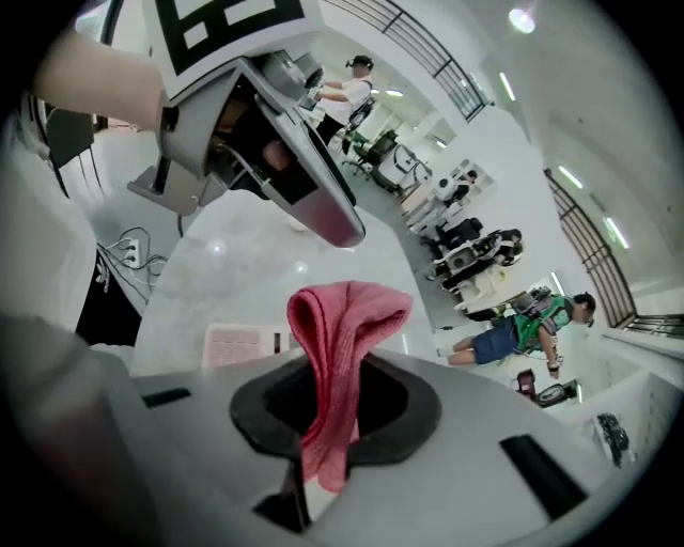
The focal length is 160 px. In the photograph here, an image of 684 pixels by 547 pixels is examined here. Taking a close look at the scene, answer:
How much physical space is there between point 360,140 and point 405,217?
6.895 feet

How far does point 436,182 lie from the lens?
3.136m

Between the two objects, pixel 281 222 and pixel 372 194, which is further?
pixel 372 194

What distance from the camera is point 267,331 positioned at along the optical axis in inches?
8.35

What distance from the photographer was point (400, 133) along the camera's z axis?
3779 millimetres

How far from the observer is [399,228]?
9.243ft

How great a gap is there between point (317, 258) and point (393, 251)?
1.133ft

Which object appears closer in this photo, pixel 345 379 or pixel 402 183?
pixel 345 379

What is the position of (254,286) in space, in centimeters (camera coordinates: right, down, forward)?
(-14.9, 3.3, 25.6)

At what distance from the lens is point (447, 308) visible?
7.630ft

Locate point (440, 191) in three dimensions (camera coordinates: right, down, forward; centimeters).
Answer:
(197.8, -151.4, 273.7)

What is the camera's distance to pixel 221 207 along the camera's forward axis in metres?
0.289

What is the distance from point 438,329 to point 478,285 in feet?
4.011

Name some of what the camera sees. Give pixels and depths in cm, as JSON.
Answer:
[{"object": "table", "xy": [214, 267], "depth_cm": 22.9}, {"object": "calculator", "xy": [242, 344], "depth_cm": 18.7}, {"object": "cloth", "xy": [340, 319], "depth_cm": 9.6}]

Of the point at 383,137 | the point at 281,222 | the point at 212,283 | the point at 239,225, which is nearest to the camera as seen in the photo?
the point at 212,283

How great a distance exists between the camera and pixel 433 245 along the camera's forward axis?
325.2 centimetres

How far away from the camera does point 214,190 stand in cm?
8.2

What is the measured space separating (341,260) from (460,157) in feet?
13.476
